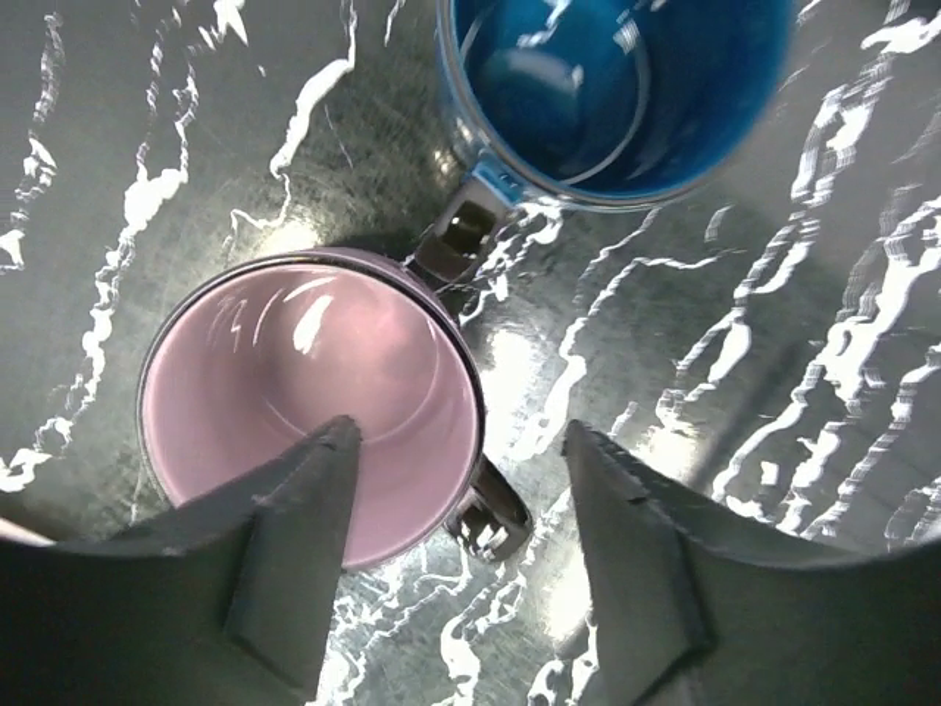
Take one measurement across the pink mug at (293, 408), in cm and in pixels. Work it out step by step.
Physical size ≈ 8.8 cm
Endpoints: (137, 408), (484, 408)
Size in pixels = 484 - 137 = 347 px
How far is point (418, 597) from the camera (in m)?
0.261
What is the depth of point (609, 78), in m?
0.215
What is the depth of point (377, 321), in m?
0.224
